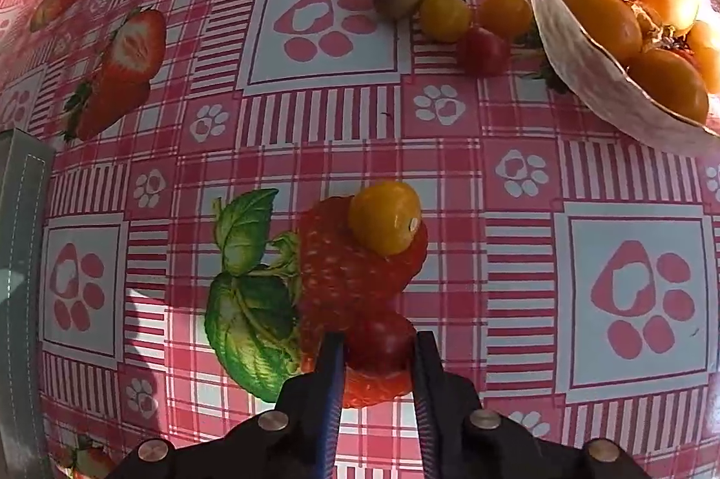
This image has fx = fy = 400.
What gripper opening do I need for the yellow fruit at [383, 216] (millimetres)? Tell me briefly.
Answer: Close to 24 millimeters.
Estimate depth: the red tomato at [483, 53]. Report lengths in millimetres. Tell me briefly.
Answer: Maybe 133 millimeters.
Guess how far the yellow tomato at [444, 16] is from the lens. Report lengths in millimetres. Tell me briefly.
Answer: About 137 millimeters.
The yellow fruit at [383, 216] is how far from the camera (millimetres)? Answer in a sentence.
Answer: It's about 124 millimeters away.
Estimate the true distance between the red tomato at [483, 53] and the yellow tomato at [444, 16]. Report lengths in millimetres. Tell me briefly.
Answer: approx 23 millimeters
